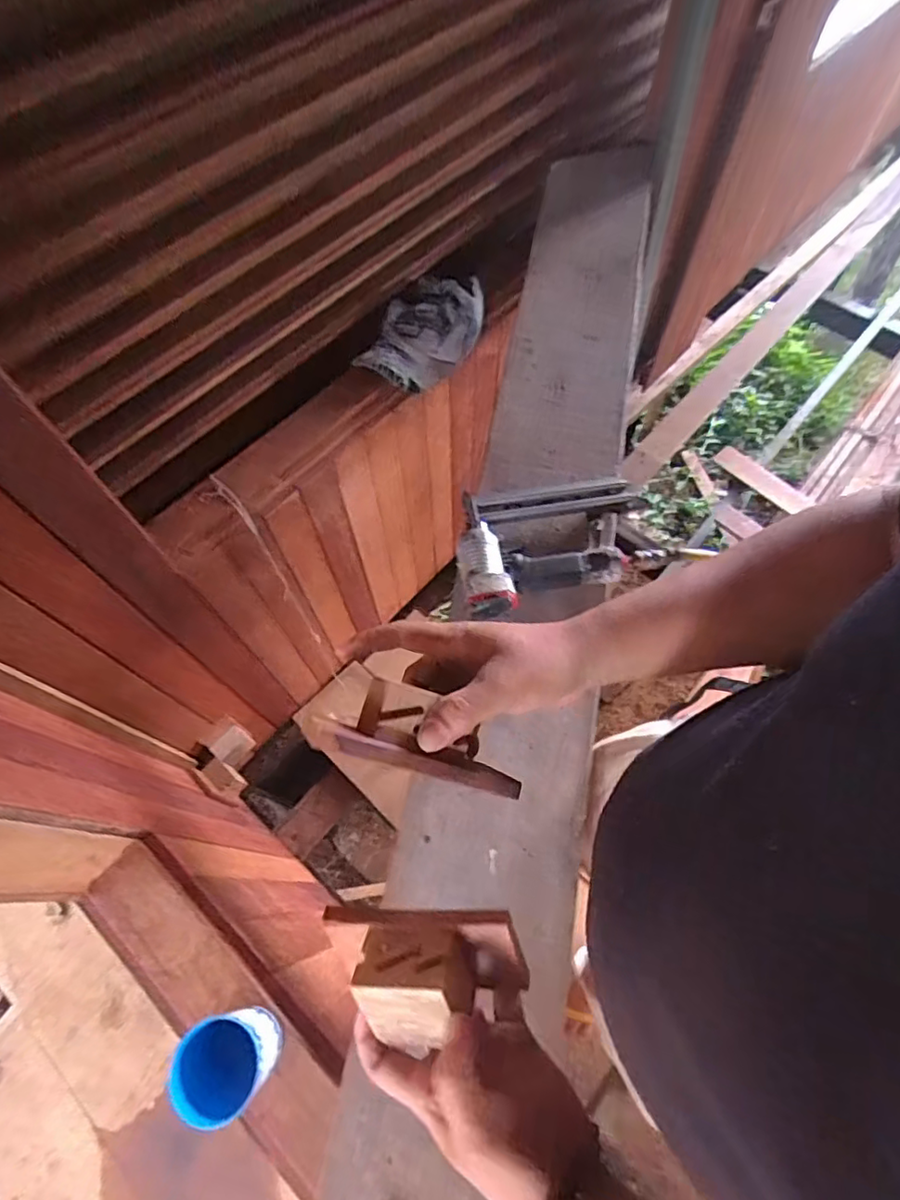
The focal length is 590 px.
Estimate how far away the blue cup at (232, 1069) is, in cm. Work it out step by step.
Edges: (263, 1007), (183, 1123)
Real size ≈ 12.2 cm
Size in pixels = √((263 − 183)² + (1123 − 1007)²) = 141 px
Distance = focal length × real size / size in pixels = 590 × 12.2 / 141 = 51.0 cm
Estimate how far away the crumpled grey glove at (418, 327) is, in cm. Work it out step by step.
Edges: (474, 276), (404, 391)
Real size ≈ 21.7 cm
Size in pixels = √((474 − 404)² + (391 − 276)²) = 135 px
Distance = focal length × real size / size in pixels = 590 × 21.7 / 135 = 94.8 cm
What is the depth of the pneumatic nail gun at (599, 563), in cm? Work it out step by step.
Edges: (456, 555), (622, 555)
Real size ≈ 20.5 cm
Size in pixels = 622 − 456 = 166 px
Distance = focal length × real size / size in pixels = 590 × 20.5 / 166 = 72.9 cm
